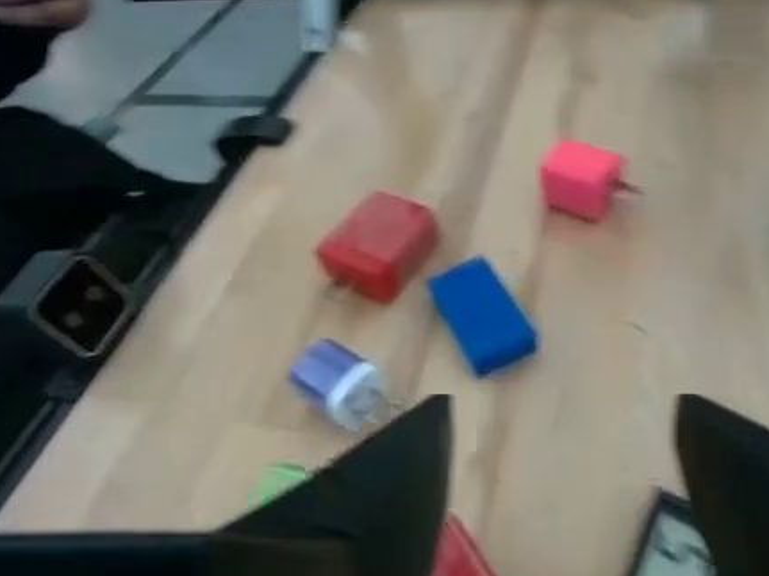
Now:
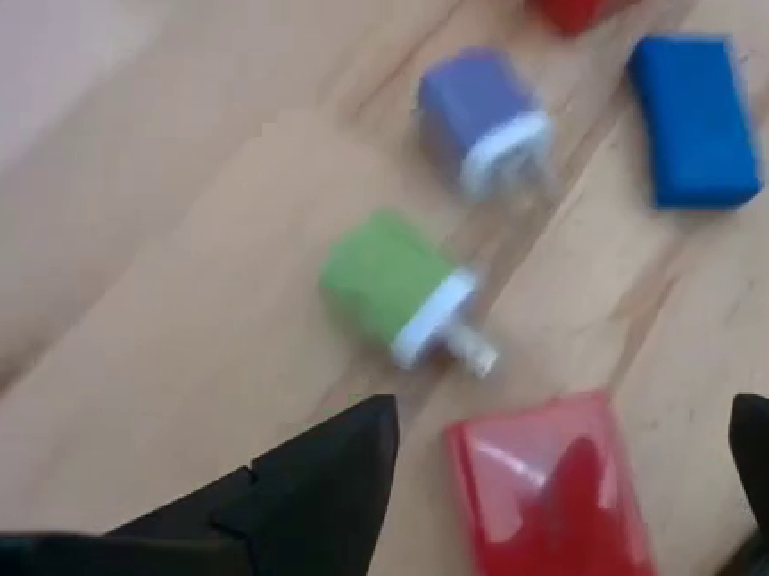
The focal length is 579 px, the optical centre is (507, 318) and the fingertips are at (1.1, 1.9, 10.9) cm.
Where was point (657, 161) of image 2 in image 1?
[464, 350]
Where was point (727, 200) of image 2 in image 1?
[521, 351]
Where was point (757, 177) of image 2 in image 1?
[532, 329]
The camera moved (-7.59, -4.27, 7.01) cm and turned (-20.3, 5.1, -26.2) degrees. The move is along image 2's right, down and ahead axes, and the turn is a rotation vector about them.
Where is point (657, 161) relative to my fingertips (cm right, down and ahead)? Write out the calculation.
In image 1: (464, 350)
Lens distortion: small
With the camera's turn undone = (464, 350) rotated by (20.3, -5.1, 26.2) degrees = (448, 109)
Shift in x = 448 - 657 = -209 px
Pixels from centre = 448 - 507 = -59 px
Depth = (focal length · move right - pixels from centre · move ahead) / shift = (579 · (-7.59) - (-59) · 7.01) / (-209) = (-4394.61 - (-413.59)) / (-209) = -3981.02 / (-209) = 19.0 cm
Right of the camera = (x - centre x) · depth / focal length = (657 - 507) · 19.0 / 579 = 4.9 cm
Down from the camera = (y - centre y) · depth / focal length = (161 - 318) · 19.0 / 579 = -5.2 cm
From the fingertips = (right, down, depth) - fingertips = (4.9, -5.2, 19.0) - (1.1, 1.9, 10.9) = (3.8, -7.1, 8.1) cm
Between the fingers? no
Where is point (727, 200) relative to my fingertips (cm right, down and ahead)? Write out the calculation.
In image 1: (521, 351)
Lens distortion: small
With the camera's turn undone = (521, 351) rotated by (20.3, -5.1, 26.2) degrees = (501, 139)
Shift in x = 501 - 727 = -226 px
Pixels from centre = 501 - 507 = -6 px
Depth = (focal length · move right - pixels from centre · move ahead) / shift = (579 · (-7.59) - (-6) · 7.01) / (-226) = (-4394.61 - (-42.06)) / (-226) = -4352.55 / (-226) = 19.3 cm
Right of the camera = (x - centre x) · depth / focal length = (727 - 507) · 19.3 / 579 = 7.3 cm
Down from the camera = (y - centre y) · depth / focal length = (200 - 318) · 19.3 / 579 = -3.9 cm
From the fingertips = (right, down, depth) - fingertips = (7.3, -3.9, 19.3) - (1.1, 1.9, 10.9) = (6.2, -5.8, 8.4) cm
Between the fingers? no
